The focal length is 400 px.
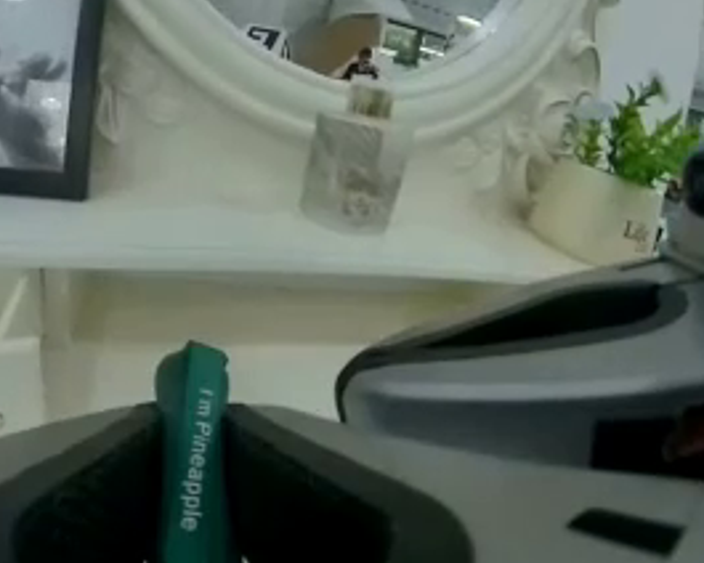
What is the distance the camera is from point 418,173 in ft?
1.28

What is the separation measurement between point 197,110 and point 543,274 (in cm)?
29.9

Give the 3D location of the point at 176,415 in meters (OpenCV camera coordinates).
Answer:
(-0.044, 0.038, 0.101)

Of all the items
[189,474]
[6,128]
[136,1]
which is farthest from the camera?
[136,1]

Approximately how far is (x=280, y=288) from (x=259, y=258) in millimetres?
164

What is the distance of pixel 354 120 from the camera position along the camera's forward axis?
9.95 inches

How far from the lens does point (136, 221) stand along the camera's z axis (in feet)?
0.70

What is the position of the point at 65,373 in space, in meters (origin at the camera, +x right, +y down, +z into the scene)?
(-0.169, 0.065, 0.205)

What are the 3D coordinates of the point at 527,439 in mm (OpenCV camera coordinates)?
(42, 37, 99)

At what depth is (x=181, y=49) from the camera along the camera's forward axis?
0.23 m

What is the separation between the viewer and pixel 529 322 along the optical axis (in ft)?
0.40

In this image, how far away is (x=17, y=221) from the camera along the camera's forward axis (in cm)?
16.7

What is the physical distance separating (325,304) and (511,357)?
0.29 m

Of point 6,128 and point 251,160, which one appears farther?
point 251,160

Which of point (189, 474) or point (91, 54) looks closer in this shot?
point (189, 474)

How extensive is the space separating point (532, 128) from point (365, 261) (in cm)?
28.6

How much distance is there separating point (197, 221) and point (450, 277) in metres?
0.18

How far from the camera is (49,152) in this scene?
0.617 feet

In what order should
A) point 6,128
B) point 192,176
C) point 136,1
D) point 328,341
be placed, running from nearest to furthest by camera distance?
1. point 6,128
2. point 136,1
3. point 192,176
4. point 328,341

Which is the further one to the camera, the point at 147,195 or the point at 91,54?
the point at 147,195

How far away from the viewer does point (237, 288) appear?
36.2cm

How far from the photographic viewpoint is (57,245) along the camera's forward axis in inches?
6.45

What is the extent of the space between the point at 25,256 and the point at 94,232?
43mm
